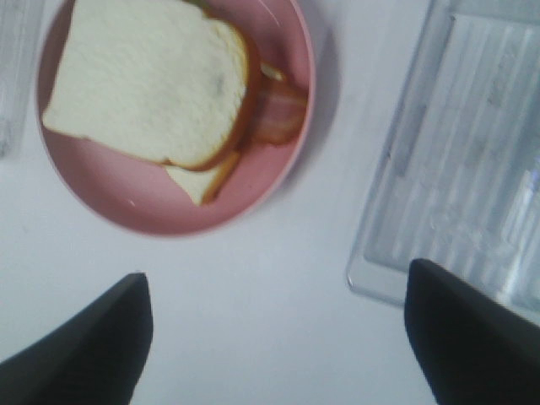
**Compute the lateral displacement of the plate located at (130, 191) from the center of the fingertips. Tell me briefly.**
Estimate: 10.1cm left.

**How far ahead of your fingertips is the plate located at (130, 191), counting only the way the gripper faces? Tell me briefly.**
19.6cm or so.

